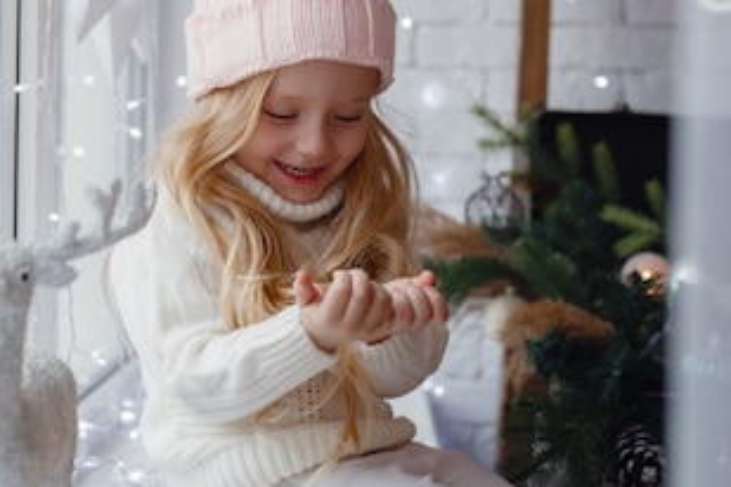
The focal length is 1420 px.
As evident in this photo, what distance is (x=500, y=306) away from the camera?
172 centimetres

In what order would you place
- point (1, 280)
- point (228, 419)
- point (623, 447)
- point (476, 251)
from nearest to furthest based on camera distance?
point (1, 280) < point (228, 419) < point (623, 447) < point (476, 251)

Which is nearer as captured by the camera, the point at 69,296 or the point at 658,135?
the point at 69,296

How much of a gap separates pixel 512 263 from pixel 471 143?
99 centimetres

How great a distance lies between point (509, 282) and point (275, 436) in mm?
691

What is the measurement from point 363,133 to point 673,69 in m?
1.67

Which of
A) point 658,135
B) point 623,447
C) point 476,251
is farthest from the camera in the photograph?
point 658,135

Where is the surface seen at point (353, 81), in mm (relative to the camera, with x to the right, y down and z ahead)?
(-10, -136, 1195)

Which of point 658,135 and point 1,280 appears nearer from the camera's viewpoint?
point 1,280

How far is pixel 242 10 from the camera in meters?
1.17

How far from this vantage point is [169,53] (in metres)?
2.35

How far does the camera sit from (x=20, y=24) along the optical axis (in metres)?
1.40

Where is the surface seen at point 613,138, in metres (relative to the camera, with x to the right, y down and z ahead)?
(0.43, -0.18, 2.49)

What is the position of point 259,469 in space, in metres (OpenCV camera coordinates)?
(-0.09, 0.18, 1.15)

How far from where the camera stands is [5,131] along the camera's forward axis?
1385mm

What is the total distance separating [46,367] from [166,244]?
1.19 feet

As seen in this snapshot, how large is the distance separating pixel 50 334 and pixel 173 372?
44 centimetres

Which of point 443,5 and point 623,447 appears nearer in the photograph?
point 623,447

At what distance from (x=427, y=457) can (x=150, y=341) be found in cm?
27

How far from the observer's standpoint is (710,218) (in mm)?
762

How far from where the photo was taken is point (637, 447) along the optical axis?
150 cm

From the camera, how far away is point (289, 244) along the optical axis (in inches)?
47.8

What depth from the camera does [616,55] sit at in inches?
108
